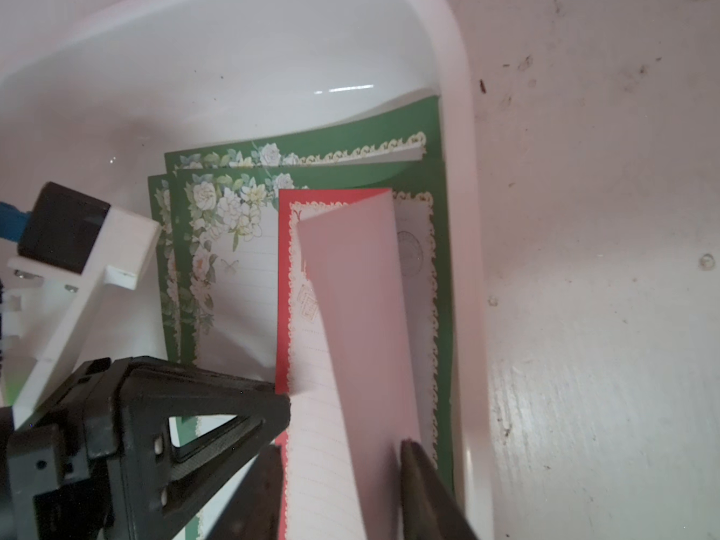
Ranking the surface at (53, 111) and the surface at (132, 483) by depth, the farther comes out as the surface at (53, 111).
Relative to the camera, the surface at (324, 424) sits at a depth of 21.4 centimeters.
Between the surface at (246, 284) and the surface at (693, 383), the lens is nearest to the surface at (693, 383).
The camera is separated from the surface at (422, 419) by 18.8 centimeters.
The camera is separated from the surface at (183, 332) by 24.2 centimeters.
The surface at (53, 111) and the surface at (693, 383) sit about 34.1 centimeters from each other.
